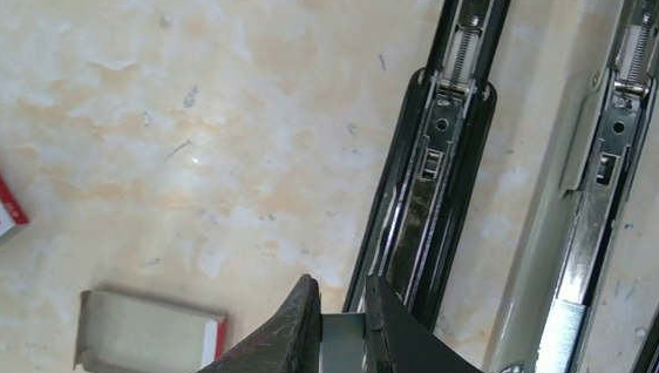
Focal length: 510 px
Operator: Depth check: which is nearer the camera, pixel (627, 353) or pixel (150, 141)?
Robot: pixel (627, 353)
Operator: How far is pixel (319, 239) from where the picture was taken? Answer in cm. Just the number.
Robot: 23.0
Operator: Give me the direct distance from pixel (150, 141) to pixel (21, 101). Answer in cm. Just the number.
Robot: 7.5
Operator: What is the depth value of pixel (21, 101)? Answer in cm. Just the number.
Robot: 26.7
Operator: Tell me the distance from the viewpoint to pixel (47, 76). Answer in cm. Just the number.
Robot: 26.3
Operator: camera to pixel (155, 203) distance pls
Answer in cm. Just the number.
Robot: 25.0
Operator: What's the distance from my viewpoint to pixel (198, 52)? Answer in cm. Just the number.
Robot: 24.3
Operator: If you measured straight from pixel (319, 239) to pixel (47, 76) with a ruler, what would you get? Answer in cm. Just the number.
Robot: 16.0
